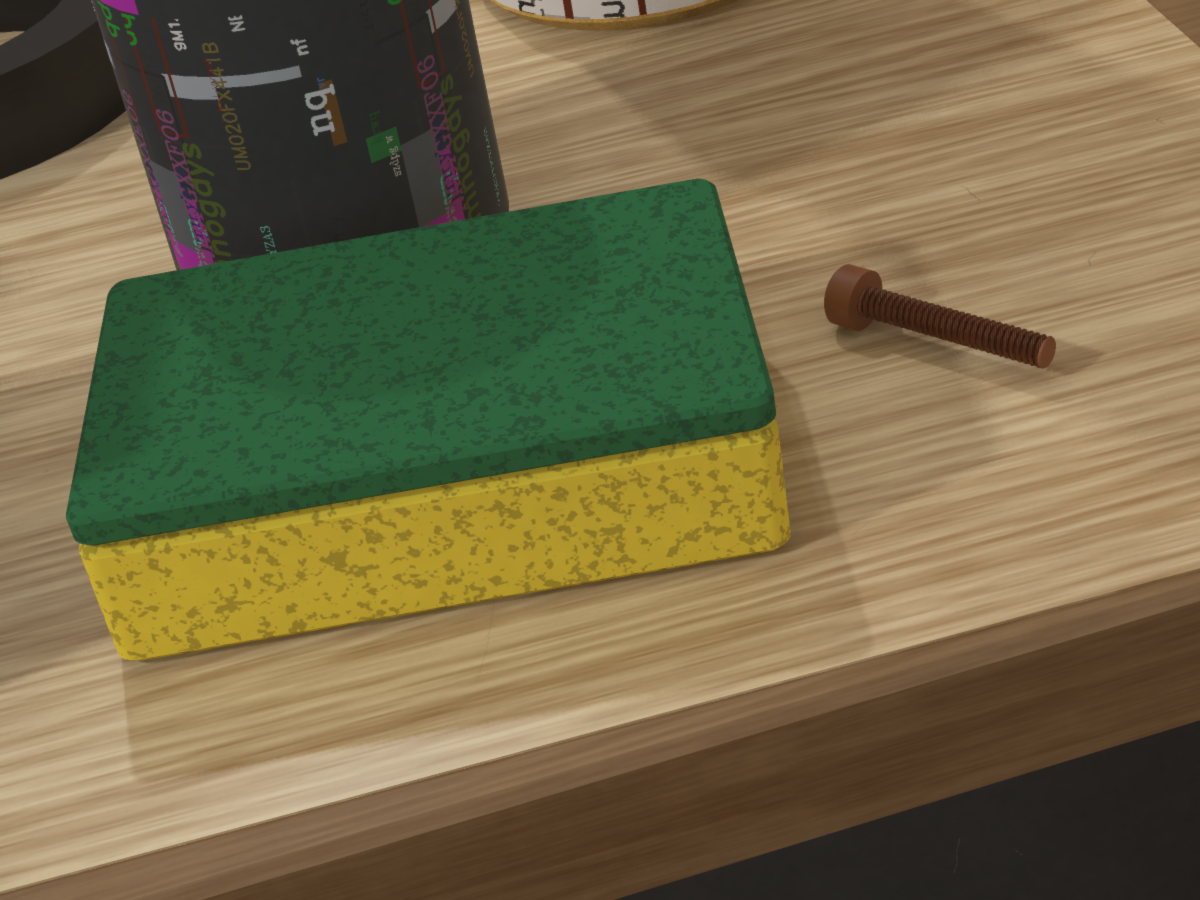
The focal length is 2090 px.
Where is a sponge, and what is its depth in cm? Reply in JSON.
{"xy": [425, 422], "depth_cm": 32.7}
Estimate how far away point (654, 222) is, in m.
0.366
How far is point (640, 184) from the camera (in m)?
0.441
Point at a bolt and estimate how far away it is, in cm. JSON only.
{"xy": [869, 303], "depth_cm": 38.0}
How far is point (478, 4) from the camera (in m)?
0.527
